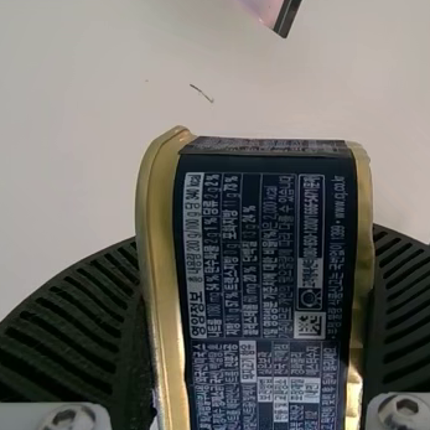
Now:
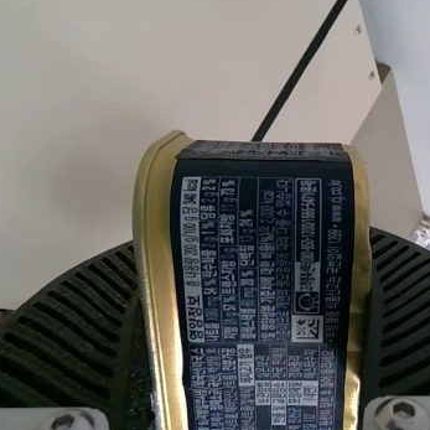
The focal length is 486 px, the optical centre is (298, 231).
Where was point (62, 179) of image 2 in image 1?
hidden
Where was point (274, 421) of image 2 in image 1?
moved
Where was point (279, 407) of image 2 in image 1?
moved
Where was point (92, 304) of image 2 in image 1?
on the gripper
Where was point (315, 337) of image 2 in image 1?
moved
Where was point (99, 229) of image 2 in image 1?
hidden
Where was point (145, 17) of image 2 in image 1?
[342, 100]
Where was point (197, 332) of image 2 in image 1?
moved
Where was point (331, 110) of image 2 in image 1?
out of view
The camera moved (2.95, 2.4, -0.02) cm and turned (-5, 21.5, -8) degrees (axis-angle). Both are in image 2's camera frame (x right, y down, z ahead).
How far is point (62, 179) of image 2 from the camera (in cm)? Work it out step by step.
In image 1: hidden, so can't triangulate
Estimated depth ≈ 43.4 cm
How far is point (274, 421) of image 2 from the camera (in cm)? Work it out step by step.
In image 1: it moved, so can't triangulate
Estimated depth ≈ 11.2 cm
